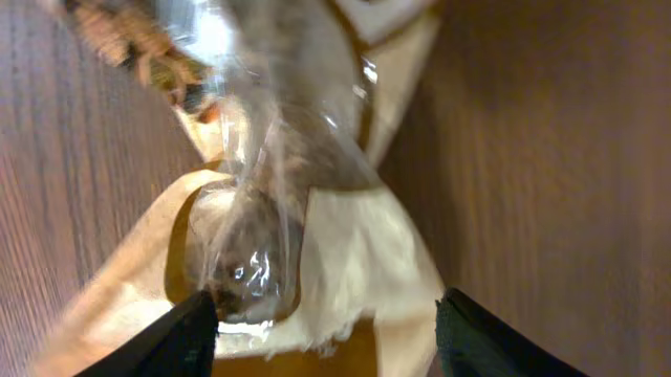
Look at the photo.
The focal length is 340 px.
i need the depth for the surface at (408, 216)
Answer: It's roughly 15.9 cm from the lens.
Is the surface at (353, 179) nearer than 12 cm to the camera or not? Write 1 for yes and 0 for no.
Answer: 0
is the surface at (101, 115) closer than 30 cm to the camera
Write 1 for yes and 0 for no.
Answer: 1
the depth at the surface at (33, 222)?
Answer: The camera is 14.6 cm from the surface at (33, 222).
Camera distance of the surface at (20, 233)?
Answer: Approximately 14.6 cm.
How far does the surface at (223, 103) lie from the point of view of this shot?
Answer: Somewhere near 14.6 cm.
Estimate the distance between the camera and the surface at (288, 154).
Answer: 15.2 cm from the camera.
